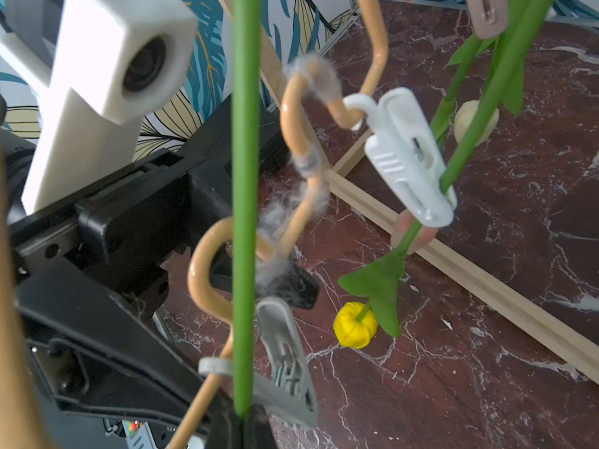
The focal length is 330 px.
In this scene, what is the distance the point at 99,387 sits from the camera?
0.398ft

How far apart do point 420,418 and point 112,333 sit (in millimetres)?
370

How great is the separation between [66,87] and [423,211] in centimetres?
13.7

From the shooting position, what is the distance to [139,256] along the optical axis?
144 mm

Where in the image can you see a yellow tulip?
(353,327)

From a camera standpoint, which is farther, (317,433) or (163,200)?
(317,433)

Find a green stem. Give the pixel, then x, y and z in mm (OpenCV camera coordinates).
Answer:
(242, 168), at (-12, -10, 66)

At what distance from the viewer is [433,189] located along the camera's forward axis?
0.470 ft

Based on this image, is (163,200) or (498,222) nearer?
(163,200)

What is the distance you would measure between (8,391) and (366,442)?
406mm

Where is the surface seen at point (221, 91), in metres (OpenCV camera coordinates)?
(-0.167, -0.257, 0.684)

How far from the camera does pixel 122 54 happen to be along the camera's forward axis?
0.082 meters

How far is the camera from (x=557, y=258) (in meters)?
0.412

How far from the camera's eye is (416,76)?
23.56 inches

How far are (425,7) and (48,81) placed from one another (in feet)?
2.364

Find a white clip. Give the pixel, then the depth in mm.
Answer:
(408,164), 137 mm

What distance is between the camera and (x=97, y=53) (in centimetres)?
8.1

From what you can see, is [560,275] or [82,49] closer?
[82,49]

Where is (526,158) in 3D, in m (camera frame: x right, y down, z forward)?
(0.270, -0.075, 0.473)

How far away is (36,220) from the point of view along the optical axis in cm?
10.8
